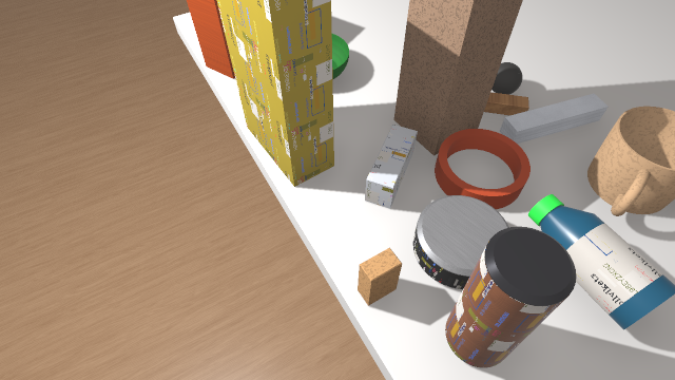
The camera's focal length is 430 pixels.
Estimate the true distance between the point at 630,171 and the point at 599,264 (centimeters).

11.3

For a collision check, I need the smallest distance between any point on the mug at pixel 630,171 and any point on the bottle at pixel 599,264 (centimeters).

2.4

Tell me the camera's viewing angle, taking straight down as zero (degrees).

37

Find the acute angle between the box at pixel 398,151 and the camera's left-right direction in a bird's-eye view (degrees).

68

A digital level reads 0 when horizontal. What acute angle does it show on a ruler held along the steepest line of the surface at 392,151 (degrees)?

0

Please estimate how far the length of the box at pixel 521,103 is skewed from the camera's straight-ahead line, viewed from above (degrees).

77

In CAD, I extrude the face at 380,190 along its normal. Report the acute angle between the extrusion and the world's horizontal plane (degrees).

1

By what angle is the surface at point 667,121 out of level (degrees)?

89

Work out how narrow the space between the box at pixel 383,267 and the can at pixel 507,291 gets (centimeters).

5.0

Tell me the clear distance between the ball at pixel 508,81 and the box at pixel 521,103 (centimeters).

0.5

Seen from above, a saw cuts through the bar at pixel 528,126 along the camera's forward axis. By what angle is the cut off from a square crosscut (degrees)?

19

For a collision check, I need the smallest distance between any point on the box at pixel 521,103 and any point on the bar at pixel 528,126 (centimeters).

0.9

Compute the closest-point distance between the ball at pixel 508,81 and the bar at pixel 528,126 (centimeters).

4.2

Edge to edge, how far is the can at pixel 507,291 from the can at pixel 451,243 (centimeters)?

1.4

